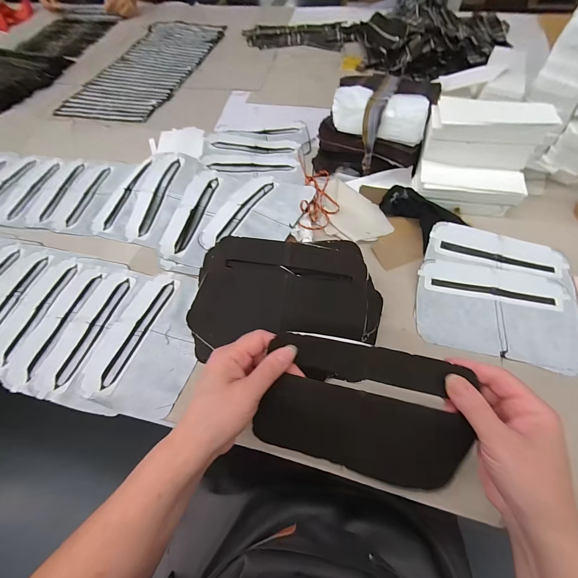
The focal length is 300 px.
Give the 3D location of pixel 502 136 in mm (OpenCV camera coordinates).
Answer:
(315, -226, 441)

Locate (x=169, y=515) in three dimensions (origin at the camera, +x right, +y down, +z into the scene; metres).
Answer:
(-0.099, 0.187, 0.246)

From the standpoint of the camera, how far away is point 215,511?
1.435 ft

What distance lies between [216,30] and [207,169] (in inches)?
28.29

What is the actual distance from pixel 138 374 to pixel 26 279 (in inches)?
10.74

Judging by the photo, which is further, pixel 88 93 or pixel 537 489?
pixel 88 93

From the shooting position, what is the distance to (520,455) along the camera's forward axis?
21.8cm

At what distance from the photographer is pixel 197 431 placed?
0.784 ft

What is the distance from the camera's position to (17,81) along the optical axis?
2.589 ft

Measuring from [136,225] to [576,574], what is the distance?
0.631 m

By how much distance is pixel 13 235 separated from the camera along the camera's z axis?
1.714ft

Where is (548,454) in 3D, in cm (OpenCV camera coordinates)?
(18.8, 12.0, 21.6)

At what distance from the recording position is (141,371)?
14.58 inches

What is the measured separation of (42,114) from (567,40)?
1.068 m

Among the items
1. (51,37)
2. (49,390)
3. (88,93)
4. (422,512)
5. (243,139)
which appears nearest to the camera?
(49,390)

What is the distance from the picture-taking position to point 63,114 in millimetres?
734

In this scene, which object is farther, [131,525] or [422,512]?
[422,512]

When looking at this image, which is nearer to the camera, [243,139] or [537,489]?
[537,489]

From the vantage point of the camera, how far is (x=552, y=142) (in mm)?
495

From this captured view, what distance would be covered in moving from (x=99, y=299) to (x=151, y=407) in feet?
0.608

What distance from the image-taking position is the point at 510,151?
45.3 cm

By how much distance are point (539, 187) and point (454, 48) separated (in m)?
0.443

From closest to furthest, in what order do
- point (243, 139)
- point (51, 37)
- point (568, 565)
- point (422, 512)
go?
point (568, 565)
point (422, 512)
point (243, 139)
point (51, 37)
